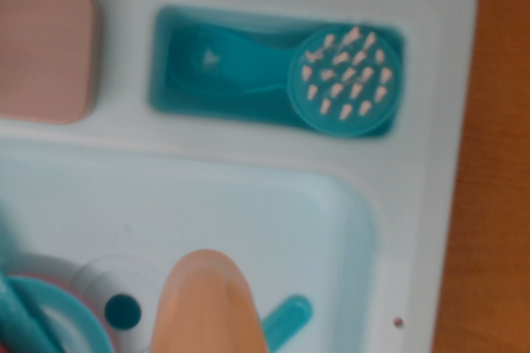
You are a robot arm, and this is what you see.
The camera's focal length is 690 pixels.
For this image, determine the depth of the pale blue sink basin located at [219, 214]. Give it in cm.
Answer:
32.7 cm
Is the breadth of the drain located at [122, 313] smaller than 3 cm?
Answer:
Yep
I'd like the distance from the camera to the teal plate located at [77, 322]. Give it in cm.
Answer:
32.0 cm
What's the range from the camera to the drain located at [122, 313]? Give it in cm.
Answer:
33.5 cm
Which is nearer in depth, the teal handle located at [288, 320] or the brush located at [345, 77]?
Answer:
The brush
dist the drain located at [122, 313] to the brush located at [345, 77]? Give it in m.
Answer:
0.162 m
